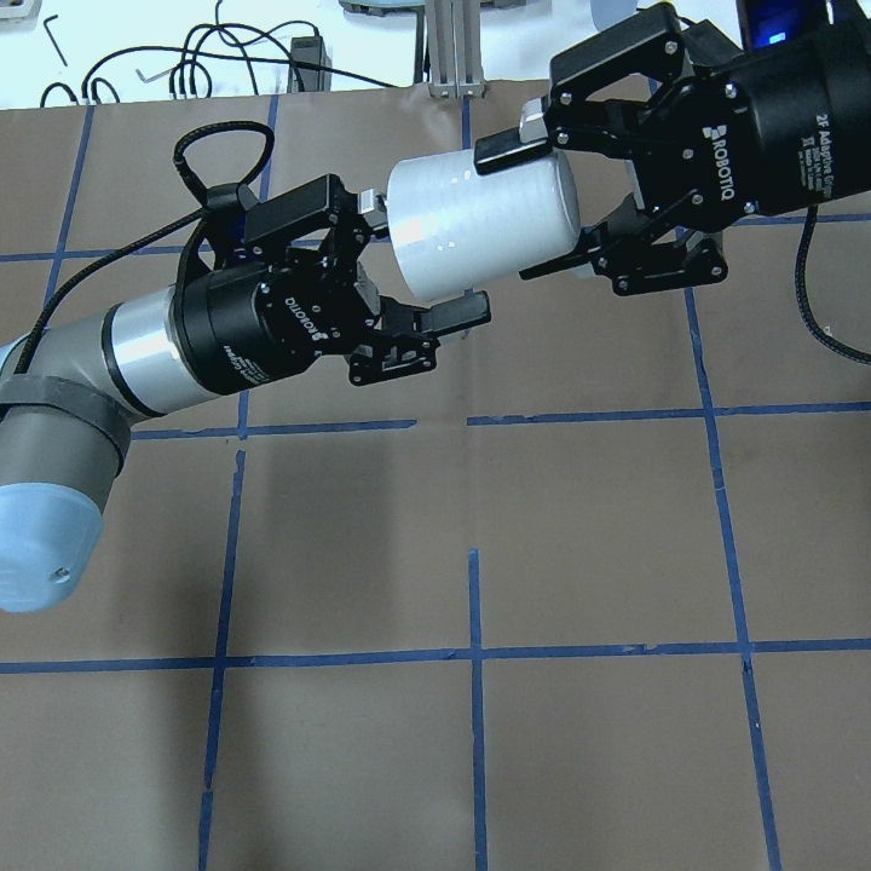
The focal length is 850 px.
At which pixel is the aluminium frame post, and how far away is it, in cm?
(454, 27), 97.4 cm
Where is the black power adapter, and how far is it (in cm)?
(311, 50), 121.2 cm
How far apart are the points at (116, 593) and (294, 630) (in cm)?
18.3
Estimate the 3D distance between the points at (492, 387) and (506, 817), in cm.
41.7
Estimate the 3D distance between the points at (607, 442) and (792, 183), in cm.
50.6
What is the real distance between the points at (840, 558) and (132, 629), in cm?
67.9
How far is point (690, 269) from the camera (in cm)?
44.1
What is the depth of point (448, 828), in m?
0.721
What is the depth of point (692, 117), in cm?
37.9
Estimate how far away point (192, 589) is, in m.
0.830
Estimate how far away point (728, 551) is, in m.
0.812
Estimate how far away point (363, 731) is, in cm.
76.5
